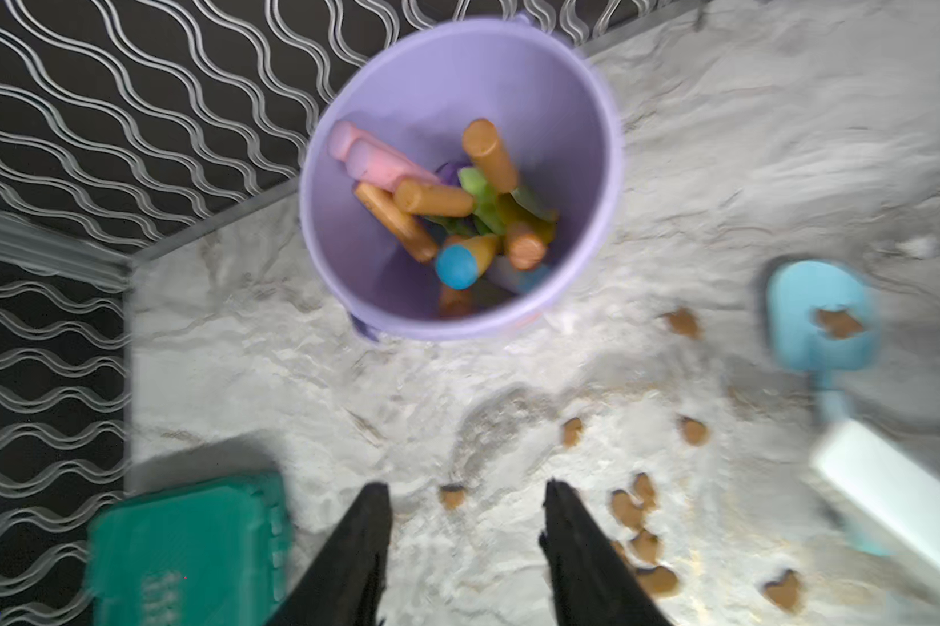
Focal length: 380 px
What is the up/down distance the TCP must travel in the tool frame to align with the bucket located at (465,83)? A rough figure will do.
9cm up
Suppose you drive the end effector forward by 50cm. Would you still come up short of the bucket located at (465,83)? Return a boolean.
false
